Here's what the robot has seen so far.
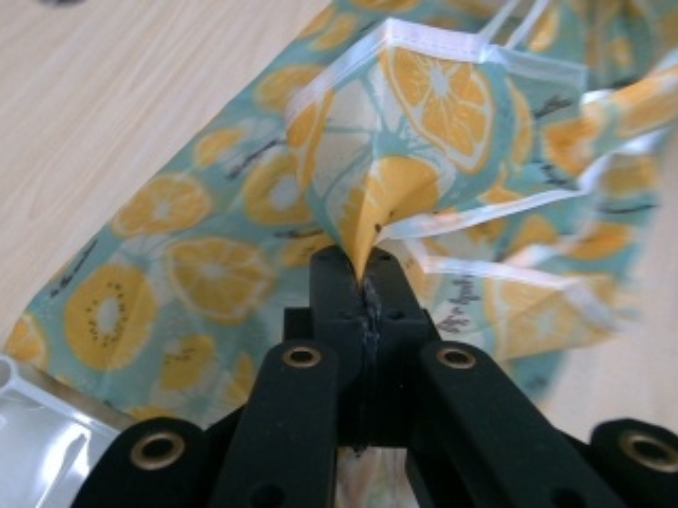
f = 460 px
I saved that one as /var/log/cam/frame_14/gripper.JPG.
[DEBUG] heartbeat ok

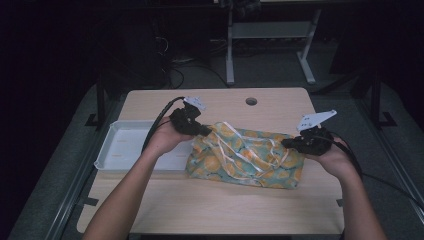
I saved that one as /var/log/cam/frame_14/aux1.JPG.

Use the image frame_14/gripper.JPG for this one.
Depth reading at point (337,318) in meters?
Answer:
0.083 m
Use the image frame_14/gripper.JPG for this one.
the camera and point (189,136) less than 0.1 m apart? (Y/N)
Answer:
N
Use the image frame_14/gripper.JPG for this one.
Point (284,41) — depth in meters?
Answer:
0.307 m
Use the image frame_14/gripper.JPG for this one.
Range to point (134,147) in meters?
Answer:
0.262 m
